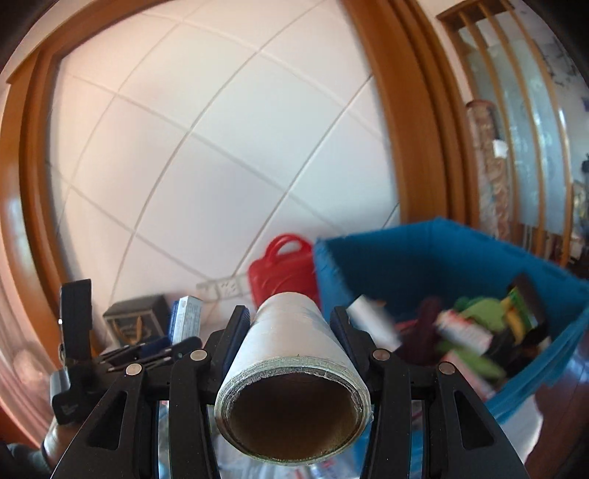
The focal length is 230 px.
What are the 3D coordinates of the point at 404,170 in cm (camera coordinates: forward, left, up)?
(73.8, -42.9, 30.6)

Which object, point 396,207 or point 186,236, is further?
point 396,207

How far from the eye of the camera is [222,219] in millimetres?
777

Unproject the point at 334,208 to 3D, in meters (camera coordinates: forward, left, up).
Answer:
(0.847, -0.172, 0.168)

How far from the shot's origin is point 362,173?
0.831 meters

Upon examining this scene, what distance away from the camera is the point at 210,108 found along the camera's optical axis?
0.662 meters

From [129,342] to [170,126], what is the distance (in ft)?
2.740

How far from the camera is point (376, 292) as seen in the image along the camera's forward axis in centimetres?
66.3

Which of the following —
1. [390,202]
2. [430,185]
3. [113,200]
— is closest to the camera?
[113,200]

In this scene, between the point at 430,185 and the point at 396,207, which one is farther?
the point at 396,207

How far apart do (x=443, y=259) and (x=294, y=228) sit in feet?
1.734

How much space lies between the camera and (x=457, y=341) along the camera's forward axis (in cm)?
20.5

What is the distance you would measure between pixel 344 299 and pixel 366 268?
0.365 m

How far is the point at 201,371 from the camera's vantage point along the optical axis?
65 millimetres

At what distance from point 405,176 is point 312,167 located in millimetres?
354

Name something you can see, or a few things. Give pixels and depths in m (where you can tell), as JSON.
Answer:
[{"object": "blue bin", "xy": [423, 258], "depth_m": 0.634}, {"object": "white paper roll", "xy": [291, 354]}]

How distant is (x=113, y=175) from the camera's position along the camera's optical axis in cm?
64.1

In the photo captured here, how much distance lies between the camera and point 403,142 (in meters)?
0.708
